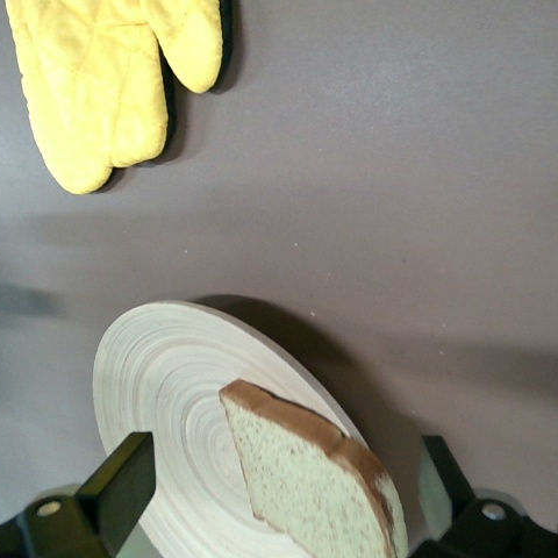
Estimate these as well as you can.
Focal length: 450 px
[INFO] end effector centering move for the bread: Right: 1.2 centimeters and down: 8.0 centimeters
[INFO] the plate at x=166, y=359 along-axis offset from the fingertips: 20.1 centimeters
[INFO] forward reach from the jaw tips to the bread: 10.2 centimeters
[INFO] the plate left or right of hand: Left
